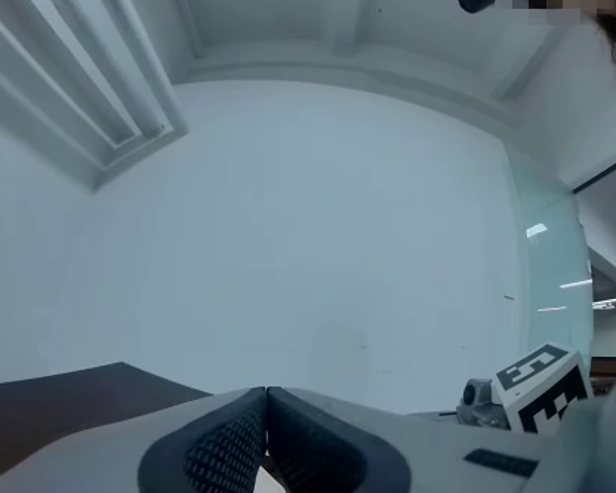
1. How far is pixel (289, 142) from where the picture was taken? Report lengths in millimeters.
~1213 millimeters
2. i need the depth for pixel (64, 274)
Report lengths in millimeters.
~847 millimeters
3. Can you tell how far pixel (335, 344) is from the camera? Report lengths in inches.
~35.4 inches
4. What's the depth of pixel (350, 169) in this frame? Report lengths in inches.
~46.8 inches
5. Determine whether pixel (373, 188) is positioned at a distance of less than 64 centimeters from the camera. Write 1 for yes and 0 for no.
0
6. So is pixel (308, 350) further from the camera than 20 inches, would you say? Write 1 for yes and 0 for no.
1
